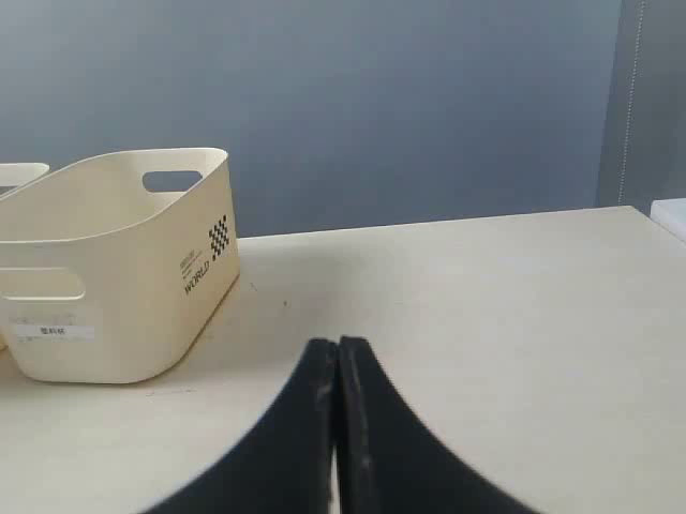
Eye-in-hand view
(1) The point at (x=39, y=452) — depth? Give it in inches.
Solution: 15.4
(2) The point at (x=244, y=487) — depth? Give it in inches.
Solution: 2.5
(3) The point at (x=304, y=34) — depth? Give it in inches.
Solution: 31.4
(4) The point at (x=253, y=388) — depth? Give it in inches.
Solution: 17.0
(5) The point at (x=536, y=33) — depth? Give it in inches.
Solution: 30.9
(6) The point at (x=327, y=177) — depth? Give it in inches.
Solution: 35.2
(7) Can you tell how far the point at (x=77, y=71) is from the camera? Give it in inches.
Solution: 33.3
